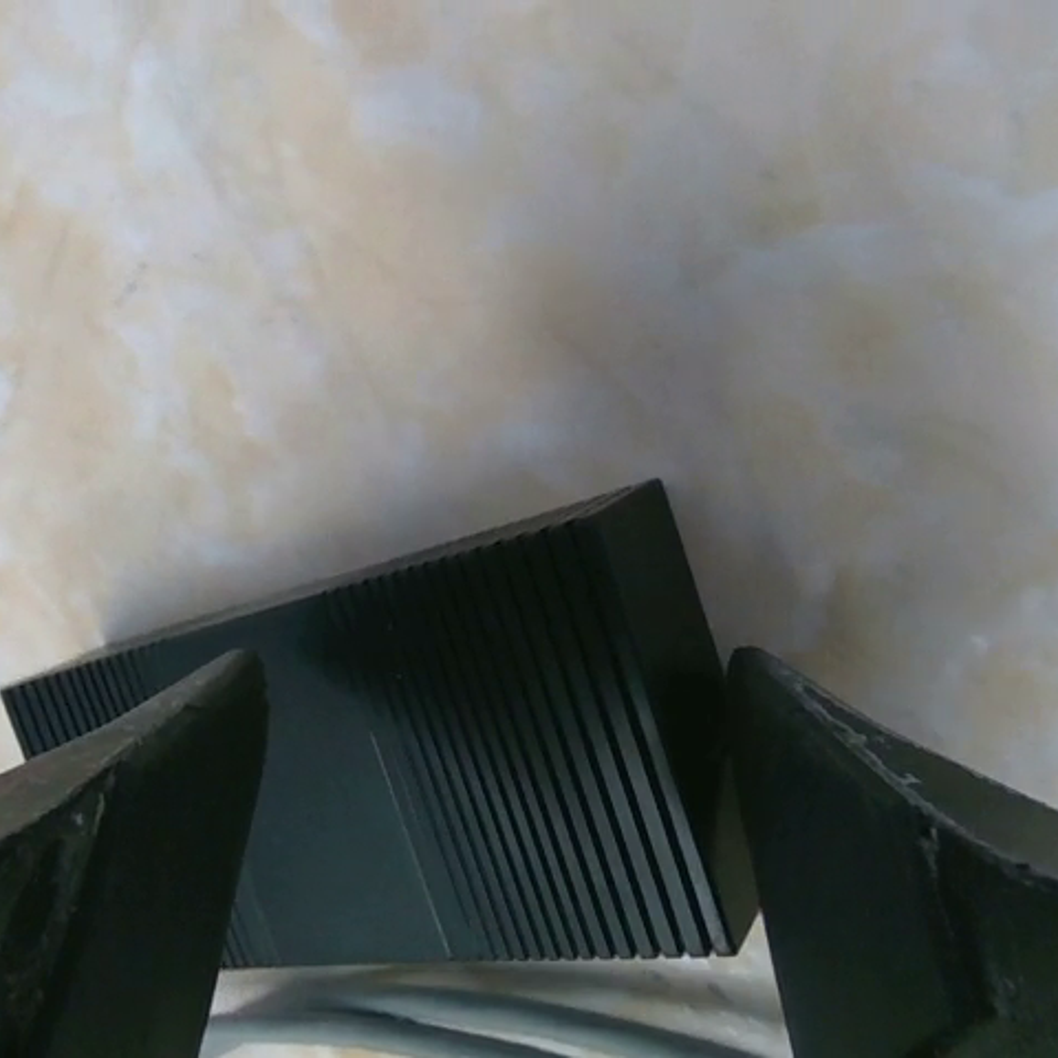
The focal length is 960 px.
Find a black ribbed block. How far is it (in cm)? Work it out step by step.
Location: (492, 821)
Edges: (331, 582), (447, 959)
Span in the image = sqrt((447 - 331)^2 + (959 - 582)^2) = 394 px
True span: about 6.4 cm
Distance from the camera = focal length * true span / span in the image = 960 * 6.4 / 394 = 15.6 cm
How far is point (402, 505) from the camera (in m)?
0.174
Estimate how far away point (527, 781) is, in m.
0.141
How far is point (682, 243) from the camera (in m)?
0.142
